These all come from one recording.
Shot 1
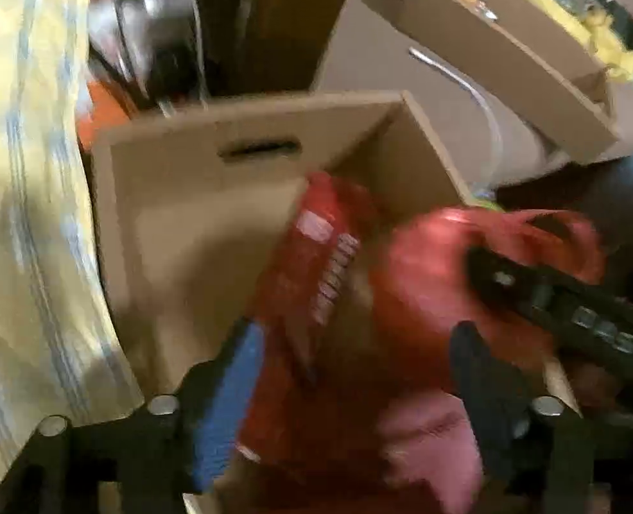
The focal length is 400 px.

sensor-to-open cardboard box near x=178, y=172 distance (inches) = 10.8
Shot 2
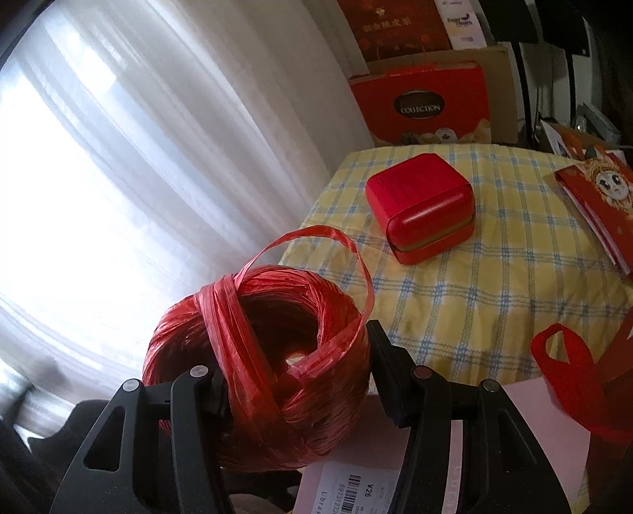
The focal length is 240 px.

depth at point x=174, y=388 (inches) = 2.4
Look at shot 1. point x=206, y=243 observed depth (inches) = 11.8
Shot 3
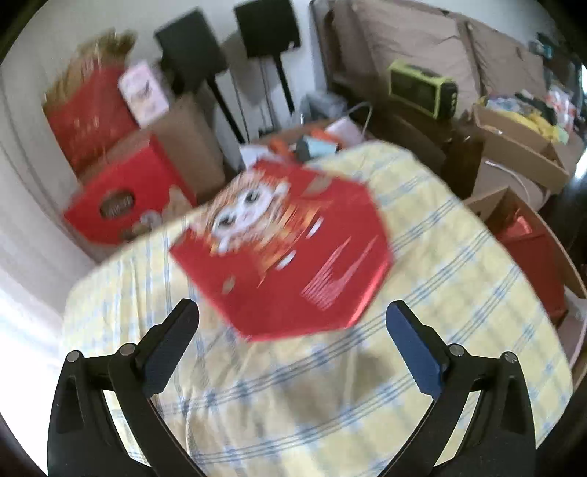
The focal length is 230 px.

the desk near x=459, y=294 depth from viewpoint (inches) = 5.2
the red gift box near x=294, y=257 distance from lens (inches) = 6.3
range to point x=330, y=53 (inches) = 26.0
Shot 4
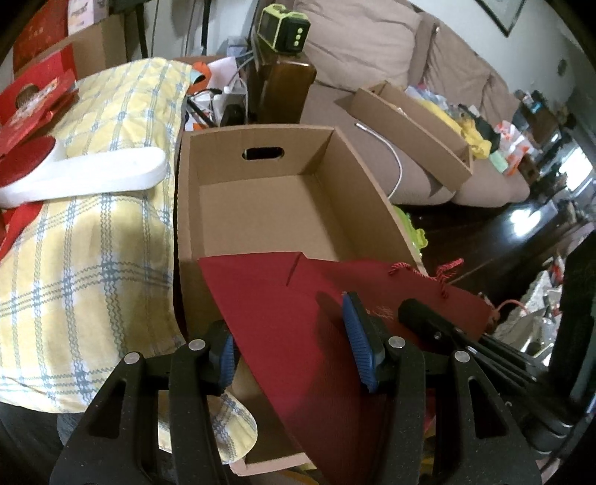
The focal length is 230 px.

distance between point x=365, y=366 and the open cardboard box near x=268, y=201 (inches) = 12.9
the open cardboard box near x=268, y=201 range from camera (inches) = 14.7
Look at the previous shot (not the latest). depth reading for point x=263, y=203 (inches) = 8.0
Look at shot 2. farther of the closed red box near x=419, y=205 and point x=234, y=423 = closed red box near x=419, y=205
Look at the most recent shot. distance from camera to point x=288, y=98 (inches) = 13.4
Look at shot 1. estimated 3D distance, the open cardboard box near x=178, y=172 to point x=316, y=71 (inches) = 5.4
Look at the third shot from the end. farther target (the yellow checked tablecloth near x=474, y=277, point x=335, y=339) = yellow checked tablecloth near x=474, y=277
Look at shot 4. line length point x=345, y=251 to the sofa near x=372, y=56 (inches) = 28.4
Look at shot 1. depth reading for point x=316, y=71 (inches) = 11.7
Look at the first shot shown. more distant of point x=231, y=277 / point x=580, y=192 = point x=580, y=192
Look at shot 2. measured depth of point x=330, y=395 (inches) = 2.8
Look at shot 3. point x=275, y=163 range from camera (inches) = 9.1
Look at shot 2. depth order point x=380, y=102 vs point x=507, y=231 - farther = point x=380, y=102
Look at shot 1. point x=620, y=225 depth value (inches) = 43.9
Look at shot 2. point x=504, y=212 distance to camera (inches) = 4.9
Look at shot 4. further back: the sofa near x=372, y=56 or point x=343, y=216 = sofa near x=372, y=56
